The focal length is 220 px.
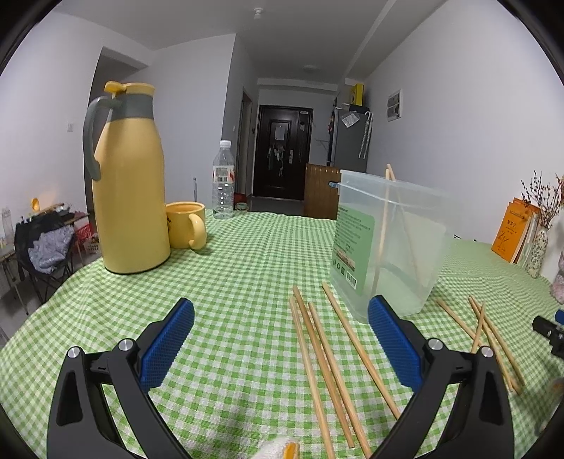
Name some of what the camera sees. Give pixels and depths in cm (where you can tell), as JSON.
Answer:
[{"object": "yellow mug", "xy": [186, 224], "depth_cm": 39.7}, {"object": "clear plastic container", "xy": [391, 243]}, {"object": "water bottle", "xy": [222, 180]}, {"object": "yellow thermos jug", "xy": [130, 184], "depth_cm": 26.0}]

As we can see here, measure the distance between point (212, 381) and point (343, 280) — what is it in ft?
0.72

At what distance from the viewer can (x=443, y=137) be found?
3.696 ft

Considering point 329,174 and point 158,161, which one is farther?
point 329,174

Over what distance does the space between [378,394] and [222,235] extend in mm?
445

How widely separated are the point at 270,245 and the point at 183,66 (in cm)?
314.9

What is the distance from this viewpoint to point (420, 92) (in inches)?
51.63

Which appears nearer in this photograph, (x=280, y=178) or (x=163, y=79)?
(x=163, y=79)

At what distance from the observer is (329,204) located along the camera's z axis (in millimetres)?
1329

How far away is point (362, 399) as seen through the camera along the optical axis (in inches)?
5.87

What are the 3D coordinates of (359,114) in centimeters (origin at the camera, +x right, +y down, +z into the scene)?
(116.3, -180.1, 264.5)

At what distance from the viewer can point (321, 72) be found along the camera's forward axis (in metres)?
3.15

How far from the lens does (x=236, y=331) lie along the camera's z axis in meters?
0.23

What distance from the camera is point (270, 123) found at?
4349mm

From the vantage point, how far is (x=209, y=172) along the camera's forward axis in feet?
8.55

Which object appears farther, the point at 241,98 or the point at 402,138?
the point at 241,98

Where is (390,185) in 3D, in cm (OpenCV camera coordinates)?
(11.0, -5.3, 19.1)

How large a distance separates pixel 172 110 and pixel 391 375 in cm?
323.8
